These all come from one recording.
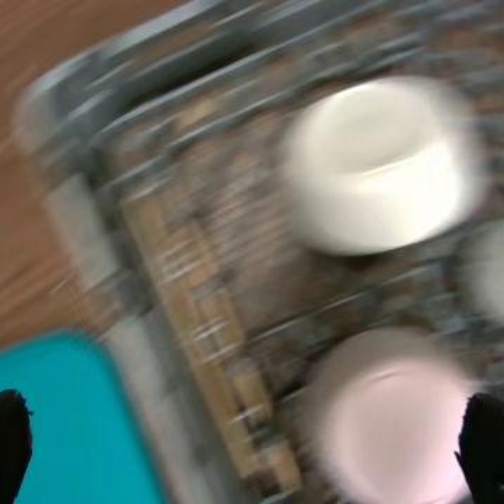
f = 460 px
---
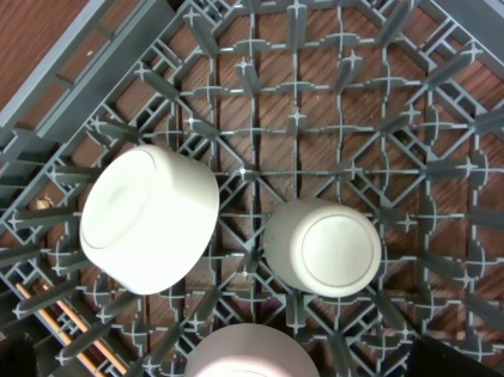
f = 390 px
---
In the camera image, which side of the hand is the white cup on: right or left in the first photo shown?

right

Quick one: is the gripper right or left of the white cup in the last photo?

right

